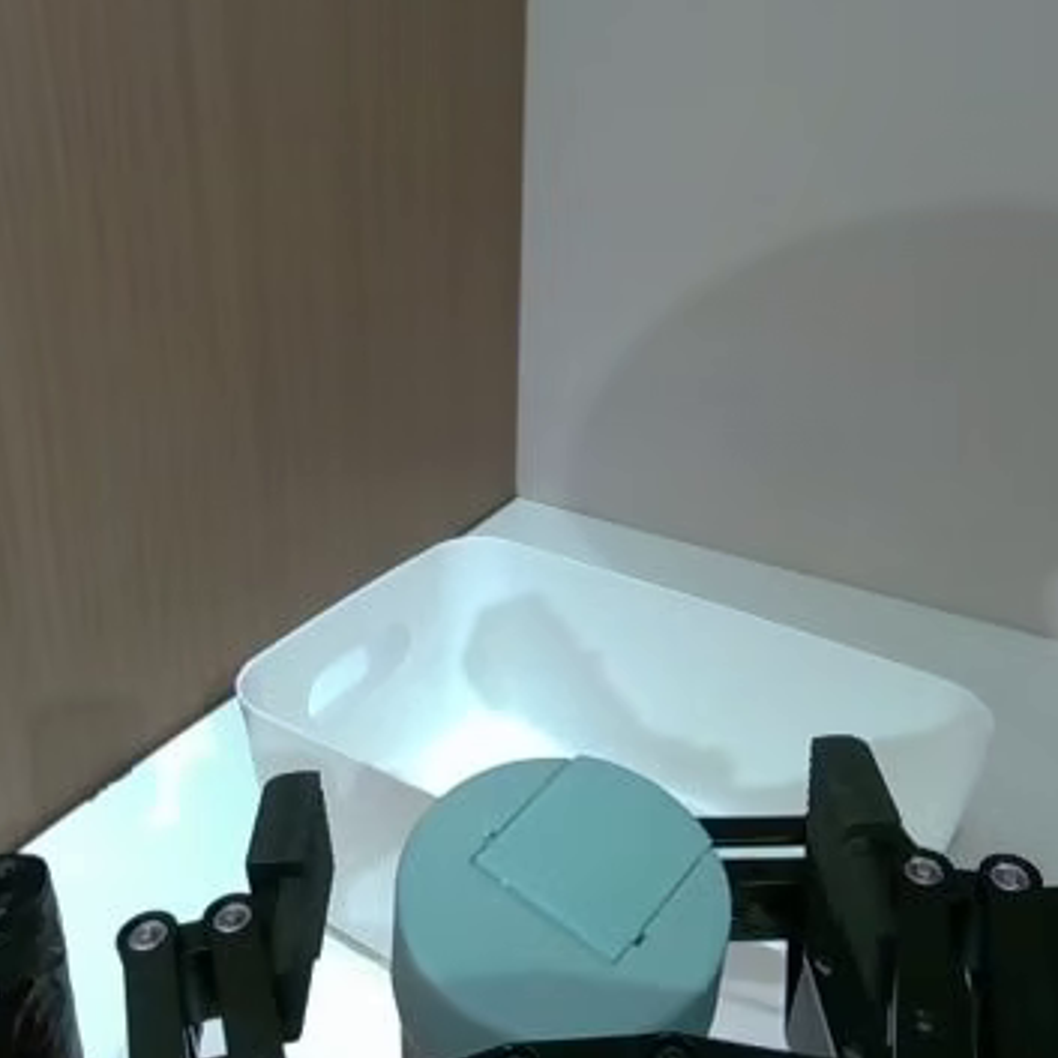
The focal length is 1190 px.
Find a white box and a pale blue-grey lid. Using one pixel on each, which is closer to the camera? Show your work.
White box: at (487, 654), depth: about 66.9 cm
Pale blue-grey lid: at (558, 885), depth: about 16.4 cm
Compare the depths: 16.4 < 66.9
Closer to the camera: pale blue-grey lid
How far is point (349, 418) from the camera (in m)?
0.755
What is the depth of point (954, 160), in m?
0.712
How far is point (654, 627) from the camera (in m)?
0.612
